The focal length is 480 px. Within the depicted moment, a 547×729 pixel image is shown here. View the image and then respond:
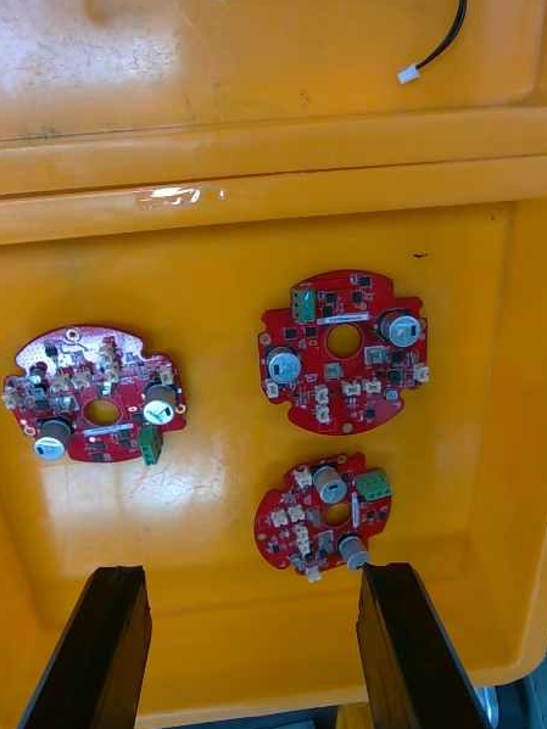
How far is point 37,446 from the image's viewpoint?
0.247 m

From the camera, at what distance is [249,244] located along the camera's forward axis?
238mm

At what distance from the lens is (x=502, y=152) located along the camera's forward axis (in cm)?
17.1

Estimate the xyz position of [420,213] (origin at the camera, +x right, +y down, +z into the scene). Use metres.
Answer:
(0.074, -0.076, 0.242)

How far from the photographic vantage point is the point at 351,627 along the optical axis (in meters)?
0.330

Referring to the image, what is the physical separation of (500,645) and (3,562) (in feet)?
1.032

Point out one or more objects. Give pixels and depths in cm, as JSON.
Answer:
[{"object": "smallest-looking board", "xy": [325, 515], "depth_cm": 30.9}]

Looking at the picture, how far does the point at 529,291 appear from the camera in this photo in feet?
0.805

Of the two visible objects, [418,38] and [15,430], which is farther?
[15,430]

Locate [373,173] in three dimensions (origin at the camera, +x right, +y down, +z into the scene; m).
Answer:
(0.035, -0.068, 0.169)

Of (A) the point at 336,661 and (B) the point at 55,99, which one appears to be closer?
(B) the point at 55,99

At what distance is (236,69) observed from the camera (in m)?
0.207

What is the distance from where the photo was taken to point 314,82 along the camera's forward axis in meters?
0.212

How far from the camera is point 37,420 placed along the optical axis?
0.843ft

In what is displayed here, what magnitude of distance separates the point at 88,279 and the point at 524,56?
0.230 m

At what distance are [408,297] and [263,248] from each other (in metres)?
0.082

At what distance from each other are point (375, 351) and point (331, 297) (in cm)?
3.9

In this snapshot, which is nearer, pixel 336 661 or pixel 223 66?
pixel 223 66
